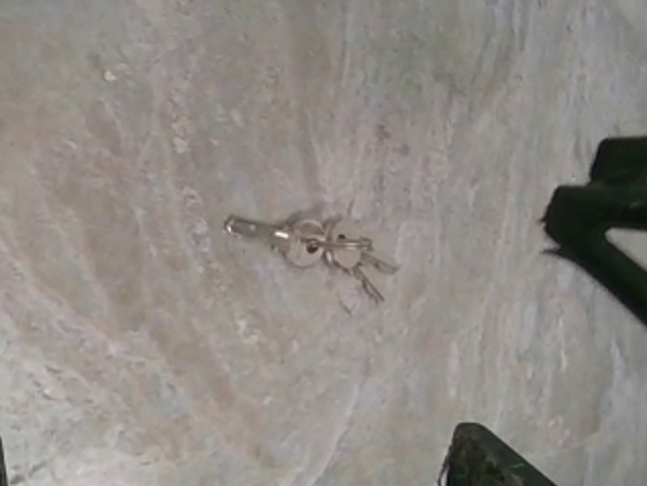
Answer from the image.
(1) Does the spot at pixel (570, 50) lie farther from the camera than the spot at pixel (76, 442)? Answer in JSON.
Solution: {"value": true}
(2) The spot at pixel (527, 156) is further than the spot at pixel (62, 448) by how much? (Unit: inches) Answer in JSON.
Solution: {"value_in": 6.3}
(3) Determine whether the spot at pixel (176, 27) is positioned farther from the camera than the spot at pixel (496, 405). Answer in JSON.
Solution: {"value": false}
